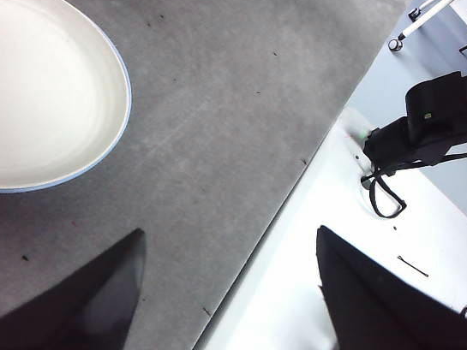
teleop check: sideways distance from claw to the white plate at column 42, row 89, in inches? 6.5 to the left
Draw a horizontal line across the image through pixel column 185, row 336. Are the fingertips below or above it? above
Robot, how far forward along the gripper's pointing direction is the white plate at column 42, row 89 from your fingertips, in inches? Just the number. 9.1
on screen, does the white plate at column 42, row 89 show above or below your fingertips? above
